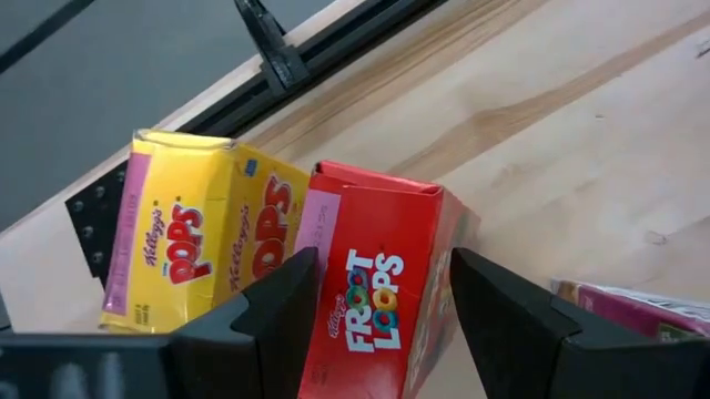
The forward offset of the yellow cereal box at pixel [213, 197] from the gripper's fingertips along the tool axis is 13 mm.
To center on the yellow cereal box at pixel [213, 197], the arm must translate left.
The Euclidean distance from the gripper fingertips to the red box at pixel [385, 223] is 17 mm.
